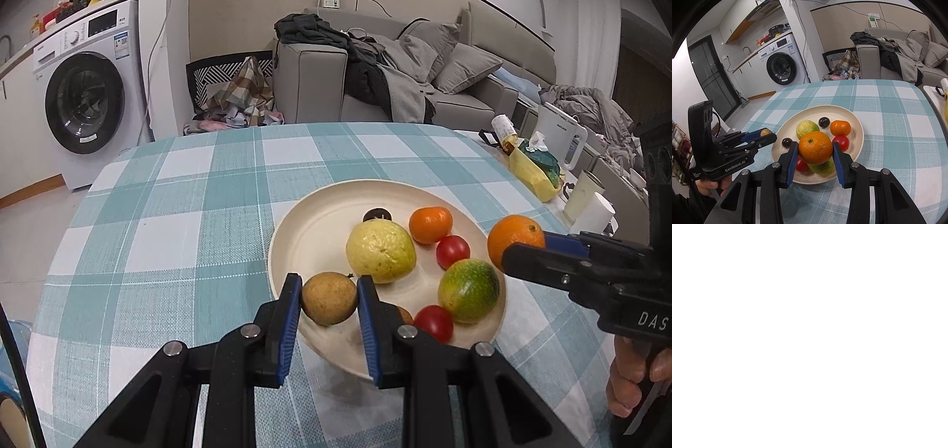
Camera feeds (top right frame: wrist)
Could you figure out which of the yellow-green guava at (806, 128) and the orange at (815, 147) is farther away?
(A) the orange (B) the yellow-green guava
Answer: (B)
Which of these is closer to the viewer: the spot at pixel (779, 75) or the small mandarin at (840, 128)?
(A) the small mandarin at (840, 128) (B) the spot at pixel (779, 75)
Answer: (A)
How far apart are the yellow-green guava at (806, 128) and the small brown round fruit at (765, 132) in real space, point to point? No need to be exact.
Answer: 3 inches
From the camera's point of view, is the spot at pixel (856, 44) or the cream plate at (854, 120) farther away?
(A) the spot at pixel (856, 44) (B) the cream plate at (854, 120)
Answer: (A)
